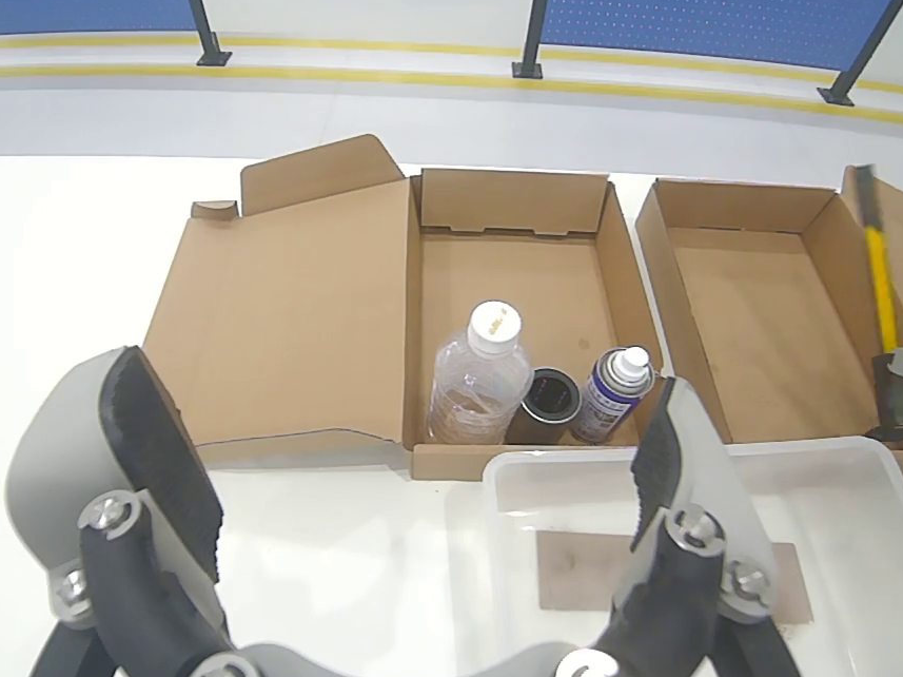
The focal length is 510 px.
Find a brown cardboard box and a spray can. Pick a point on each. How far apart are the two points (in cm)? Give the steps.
Brown cardboard box: pixel (303, 318), depth ≈ 47.4 cm
Spray can: pixel (622, 376), depth ≈ 37.0 cm
Gap across the image ≈ 26.0 cm
Depth gap = 47.4 − 37.0 = 10.4 cm
Total distance = √(gap across the image² + depth gap²) = √(26.0² + 10.4²) = 28.0 cm
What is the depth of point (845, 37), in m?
2.028
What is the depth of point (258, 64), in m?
2.317
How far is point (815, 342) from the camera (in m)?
0.507
